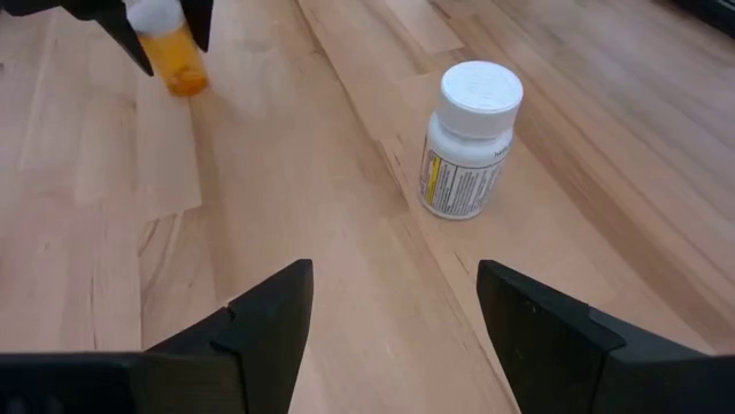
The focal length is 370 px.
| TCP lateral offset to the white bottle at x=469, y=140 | 4.6 cm to the right |
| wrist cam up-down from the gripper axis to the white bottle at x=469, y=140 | 2.0 cm up |
